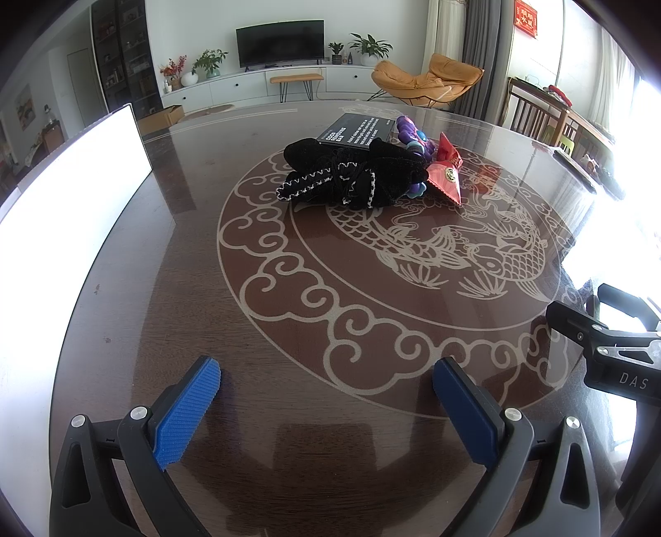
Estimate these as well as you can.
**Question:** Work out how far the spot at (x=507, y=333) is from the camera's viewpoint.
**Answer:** Approximately 12.2 cm

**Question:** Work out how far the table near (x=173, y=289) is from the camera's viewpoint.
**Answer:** Approximately 14.2 cm

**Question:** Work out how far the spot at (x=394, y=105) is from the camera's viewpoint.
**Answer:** Approximately 39.8 cm

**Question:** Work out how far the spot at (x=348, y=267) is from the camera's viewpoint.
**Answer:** Approximately 15.0 cm

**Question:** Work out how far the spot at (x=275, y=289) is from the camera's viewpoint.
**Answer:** Approximately 14.1 cm

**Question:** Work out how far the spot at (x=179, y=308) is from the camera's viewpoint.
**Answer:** Approximately 13.4 cm

